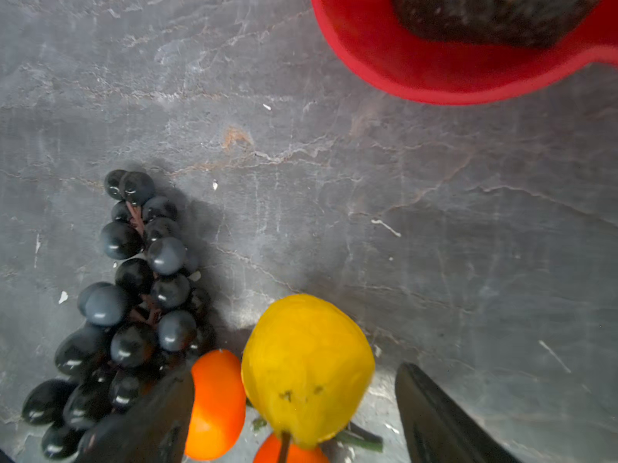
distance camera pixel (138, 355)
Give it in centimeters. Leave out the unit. 11.3
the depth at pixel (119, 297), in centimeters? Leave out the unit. 11.6
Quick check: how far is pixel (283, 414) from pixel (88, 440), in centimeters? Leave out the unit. 8.9
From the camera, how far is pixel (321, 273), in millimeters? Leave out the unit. 139
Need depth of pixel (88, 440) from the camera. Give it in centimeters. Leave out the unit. 10.2
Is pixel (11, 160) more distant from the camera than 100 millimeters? yes
